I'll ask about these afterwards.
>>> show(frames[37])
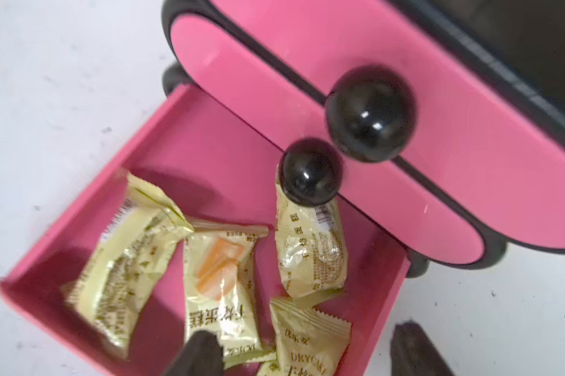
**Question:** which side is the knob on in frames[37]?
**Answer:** Right

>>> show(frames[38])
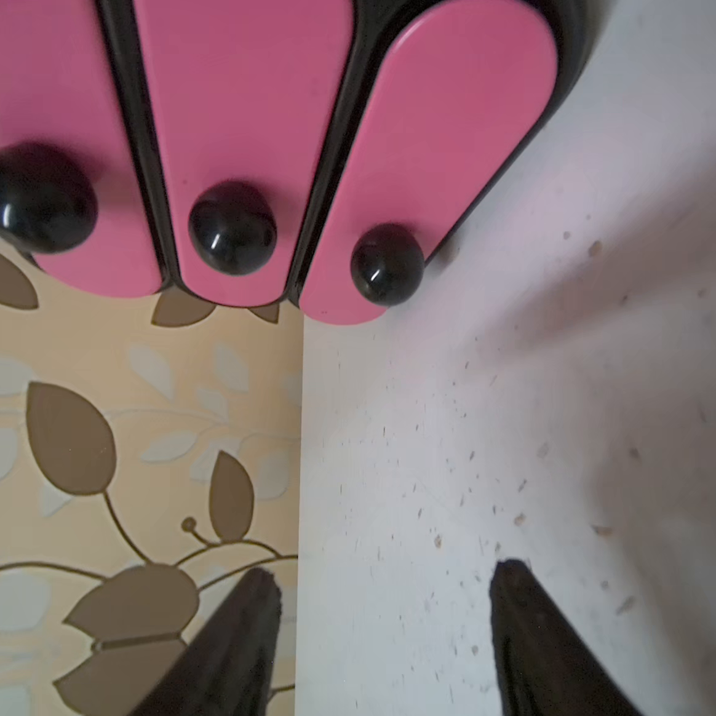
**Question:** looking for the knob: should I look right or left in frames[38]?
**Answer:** Left

